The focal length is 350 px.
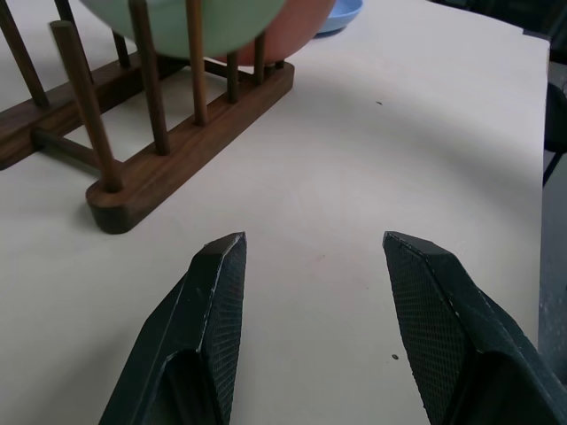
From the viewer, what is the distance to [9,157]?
0.690ft

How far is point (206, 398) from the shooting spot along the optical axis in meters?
0.06

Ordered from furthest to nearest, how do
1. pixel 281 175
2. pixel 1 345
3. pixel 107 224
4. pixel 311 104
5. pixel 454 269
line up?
1. pixel 311 104
2. pixel 281 175
3. pixel 107 224
4. pixel 1 345
5. pixel 454 269

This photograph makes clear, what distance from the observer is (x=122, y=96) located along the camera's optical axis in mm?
275

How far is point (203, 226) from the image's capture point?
0.641 feet

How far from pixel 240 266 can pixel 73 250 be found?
0.12 m

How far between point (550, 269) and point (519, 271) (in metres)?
0.03

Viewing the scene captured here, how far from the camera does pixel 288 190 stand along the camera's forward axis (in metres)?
0.22

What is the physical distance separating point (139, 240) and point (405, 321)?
14.3cm

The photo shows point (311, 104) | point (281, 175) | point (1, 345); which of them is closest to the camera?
point (1, 345)

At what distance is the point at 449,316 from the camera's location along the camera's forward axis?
0.07 metres

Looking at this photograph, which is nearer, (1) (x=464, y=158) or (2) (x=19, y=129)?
(2) (x=19, y=129)

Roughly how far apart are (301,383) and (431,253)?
86 millimetres

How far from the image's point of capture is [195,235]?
19.0 centimetres

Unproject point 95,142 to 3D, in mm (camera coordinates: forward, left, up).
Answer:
(162, 88, 34)

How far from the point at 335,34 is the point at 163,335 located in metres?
0.45

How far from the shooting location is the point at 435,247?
0.278 ft

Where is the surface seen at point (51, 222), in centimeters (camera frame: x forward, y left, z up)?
(18.5, 12.4, -0.4)

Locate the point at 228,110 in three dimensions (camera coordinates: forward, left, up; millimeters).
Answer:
(247, 40, 74)

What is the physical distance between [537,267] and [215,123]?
0.22 meters

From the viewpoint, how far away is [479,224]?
0.726 feet

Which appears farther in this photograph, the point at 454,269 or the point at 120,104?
the point at 120,104

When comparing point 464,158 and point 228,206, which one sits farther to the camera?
point 464,158
